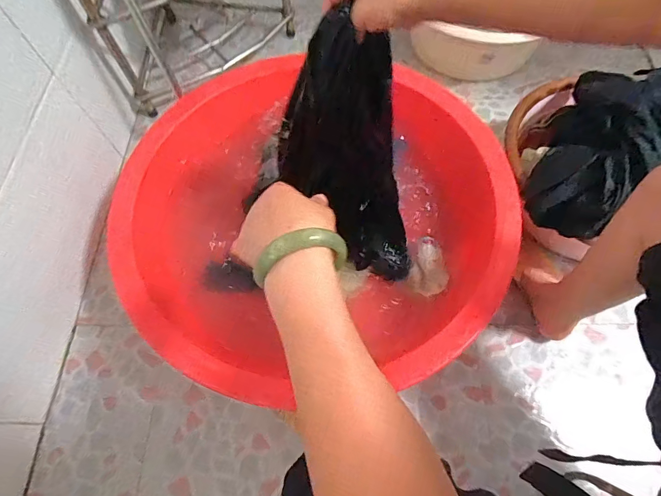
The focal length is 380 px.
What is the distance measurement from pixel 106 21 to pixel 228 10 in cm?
42.4

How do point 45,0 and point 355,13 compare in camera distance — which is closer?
point 355,13

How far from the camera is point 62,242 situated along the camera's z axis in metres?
0.805

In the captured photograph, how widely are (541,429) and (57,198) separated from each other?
1041mm

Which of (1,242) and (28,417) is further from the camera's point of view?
(1,242)

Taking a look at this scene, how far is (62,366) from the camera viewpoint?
719 mm

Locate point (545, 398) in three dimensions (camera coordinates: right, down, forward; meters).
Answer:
(0.376, 0.264, 0.661)

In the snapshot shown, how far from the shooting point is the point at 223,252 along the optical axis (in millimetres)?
712

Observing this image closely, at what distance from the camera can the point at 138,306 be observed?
0.575m

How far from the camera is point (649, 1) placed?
0.279 m

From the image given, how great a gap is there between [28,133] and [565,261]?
1096 mm

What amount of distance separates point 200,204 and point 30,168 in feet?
1.135

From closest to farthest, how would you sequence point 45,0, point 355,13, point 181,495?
point 355,13 < point 181,495 < point 45,0

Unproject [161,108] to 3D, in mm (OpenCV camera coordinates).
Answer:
(-433, -357, 968)

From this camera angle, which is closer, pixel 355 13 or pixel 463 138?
pixel 355 13

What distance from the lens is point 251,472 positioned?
0.617 metres

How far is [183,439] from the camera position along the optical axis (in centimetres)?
65.0

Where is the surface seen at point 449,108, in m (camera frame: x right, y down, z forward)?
(0.235, -0.274, 0.741)

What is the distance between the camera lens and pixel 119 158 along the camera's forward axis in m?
0.892

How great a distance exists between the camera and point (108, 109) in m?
0.862

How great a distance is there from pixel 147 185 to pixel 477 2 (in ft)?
2.053

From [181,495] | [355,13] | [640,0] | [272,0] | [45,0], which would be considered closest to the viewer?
[640,0]

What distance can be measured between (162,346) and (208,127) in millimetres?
465
